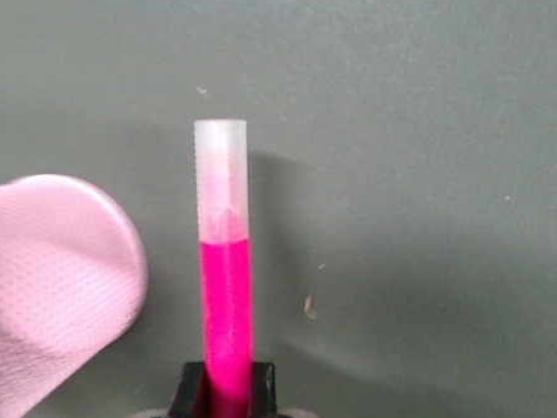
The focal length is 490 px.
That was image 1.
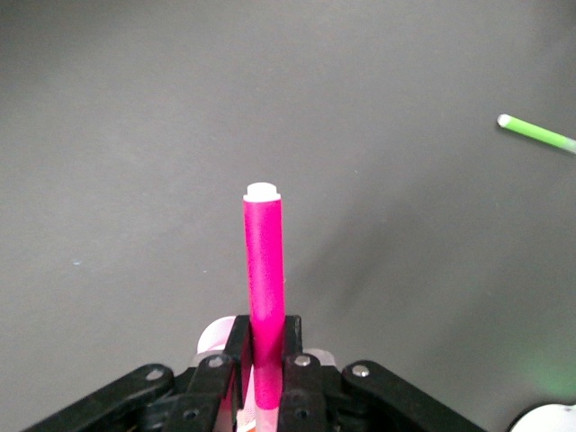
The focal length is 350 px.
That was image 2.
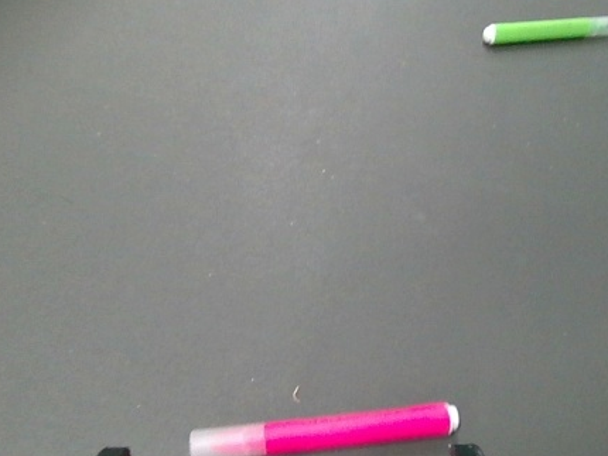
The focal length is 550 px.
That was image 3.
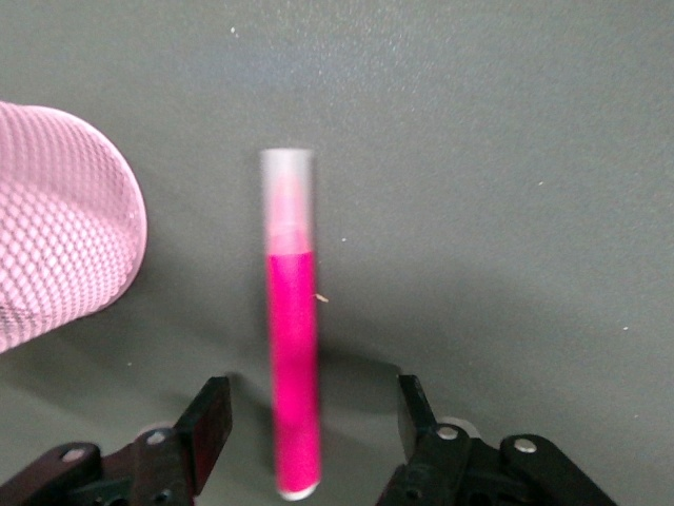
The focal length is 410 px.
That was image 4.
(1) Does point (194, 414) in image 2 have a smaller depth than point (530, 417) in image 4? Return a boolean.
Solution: true
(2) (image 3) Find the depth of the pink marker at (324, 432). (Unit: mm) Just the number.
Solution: 261
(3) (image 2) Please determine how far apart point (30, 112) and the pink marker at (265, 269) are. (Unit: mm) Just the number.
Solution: 397
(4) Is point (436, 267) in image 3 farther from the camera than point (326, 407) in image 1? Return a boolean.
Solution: true
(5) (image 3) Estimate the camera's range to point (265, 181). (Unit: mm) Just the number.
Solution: 369
